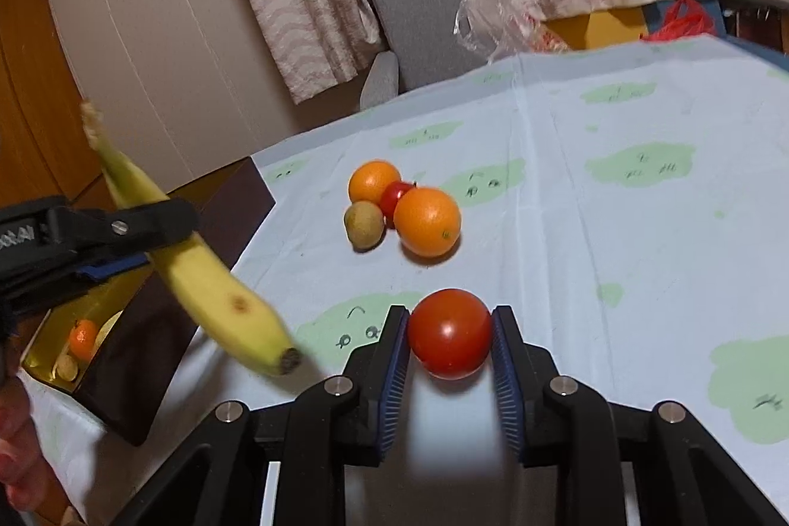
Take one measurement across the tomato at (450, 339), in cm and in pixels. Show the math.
Real span ≈ 3.0 cm
Opposite edges: (450, 288), (450, 380)
Span in pixels = 380 − 288 = 92 px
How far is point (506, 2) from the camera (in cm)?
62.3
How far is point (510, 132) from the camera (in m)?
0.283
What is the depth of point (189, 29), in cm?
99.6
